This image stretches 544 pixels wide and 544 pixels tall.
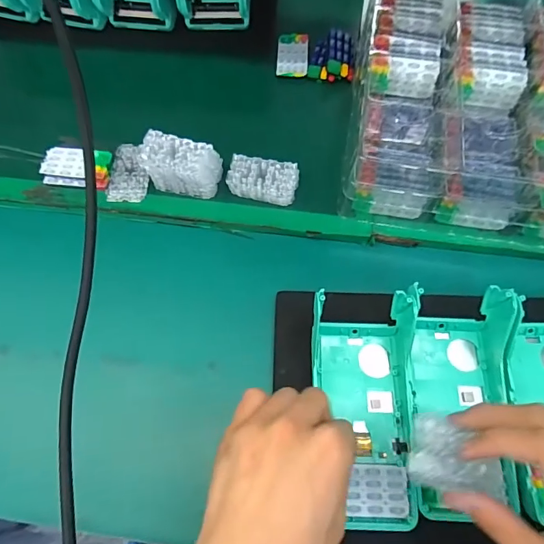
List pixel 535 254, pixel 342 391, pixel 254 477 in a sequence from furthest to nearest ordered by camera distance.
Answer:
pixel 535 254 > pixel 342 391 > pixel 254 477

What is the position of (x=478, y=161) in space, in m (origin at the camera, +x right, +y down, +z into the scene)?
(0.201, -0.108, 0.407)

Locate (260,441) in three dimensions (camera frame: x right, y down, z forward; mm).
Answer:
(-6, 92, 229)

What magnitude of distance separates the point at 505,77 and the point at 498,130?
4.8 centimetres

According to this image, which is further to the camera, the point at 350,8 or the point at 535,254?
the point at 350,8

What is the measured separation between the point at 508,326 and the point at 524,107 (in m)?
0.226

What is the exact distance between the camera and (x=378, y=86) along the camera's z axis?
16.62 inches

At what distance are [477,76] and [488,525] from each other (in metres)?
0.383

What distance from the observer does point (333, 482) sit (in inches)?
8.55

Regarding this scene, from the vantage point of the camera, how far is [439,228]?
0.407 metres

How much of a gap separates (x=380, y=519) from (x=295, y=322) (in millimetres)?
166

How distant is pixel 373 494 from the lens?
1.042 ft

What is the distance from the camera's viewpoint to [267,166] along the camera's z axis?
413mm

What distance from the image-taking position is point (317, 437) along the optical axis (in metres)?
0.220

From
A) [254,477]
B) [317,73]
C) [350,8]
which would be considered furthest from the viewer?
[350,8]

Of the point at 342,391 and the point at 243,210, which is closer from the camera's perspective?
the point at 342,391

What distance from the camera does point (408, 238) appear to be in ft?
1.347

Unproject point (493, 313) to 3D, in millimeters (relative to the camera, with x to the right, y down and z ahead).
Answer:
(183, 35, 347)

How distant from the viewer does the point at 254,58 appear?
1.812 feet

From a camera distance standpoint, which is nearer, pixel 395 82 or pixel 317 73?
pixel 395 82

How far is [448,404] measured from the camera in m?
0.342

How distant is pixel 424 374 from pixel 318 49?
1.279ft

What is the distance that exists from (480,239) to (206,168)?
0.270 meters
